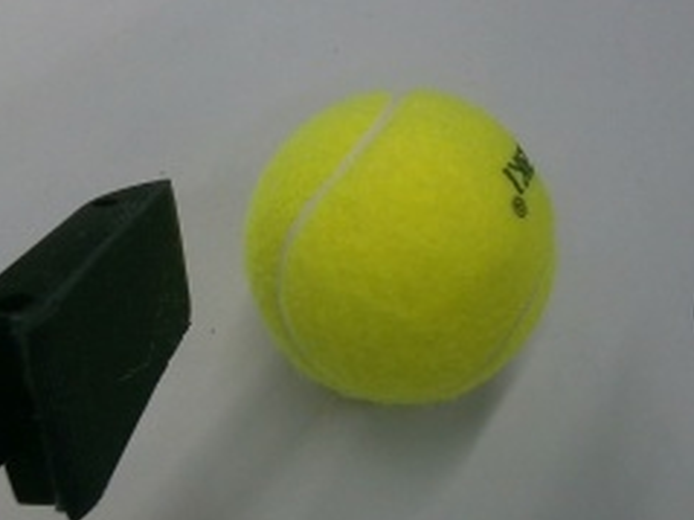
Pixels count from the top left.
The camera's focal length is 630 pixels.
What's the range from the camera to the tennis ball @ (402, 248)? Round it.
Roughly 11 cm.
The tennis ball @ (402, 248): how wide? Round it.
Roughly 6 cm.
